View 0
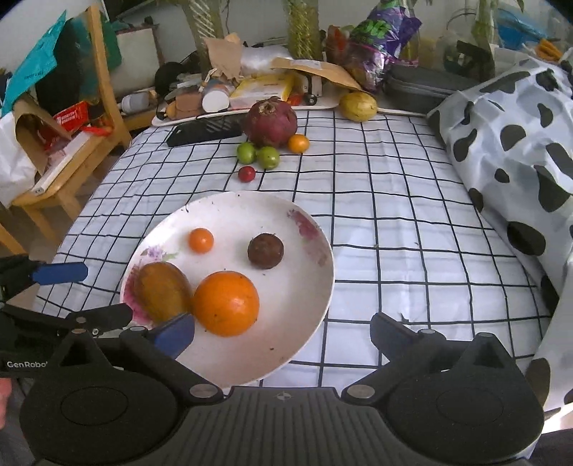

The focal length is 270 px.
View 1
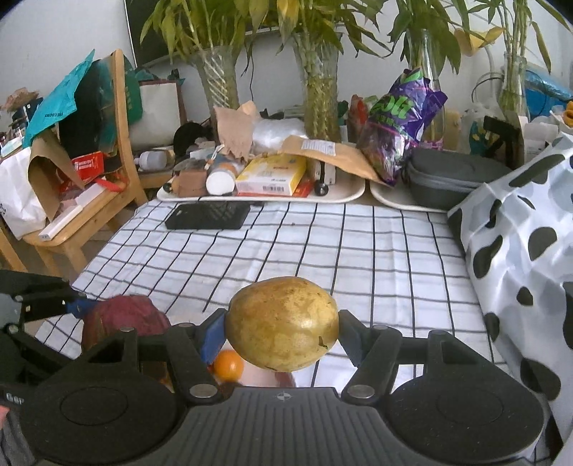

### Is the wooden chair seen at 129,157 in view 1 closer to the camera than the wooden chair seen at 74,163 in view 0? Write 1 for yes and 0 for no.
0

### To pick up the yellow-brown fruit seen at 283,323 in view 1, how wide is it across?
5.4 centimetres

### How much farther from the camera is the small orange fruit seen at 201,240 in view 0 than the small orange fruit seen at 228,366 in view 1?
4.9 centimetres

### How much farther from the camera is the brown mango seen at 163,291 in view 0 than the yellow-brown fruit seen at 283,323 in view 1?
9.8 centimetres

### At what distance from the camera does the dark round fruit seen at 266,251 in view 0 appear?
24.0 centimetres

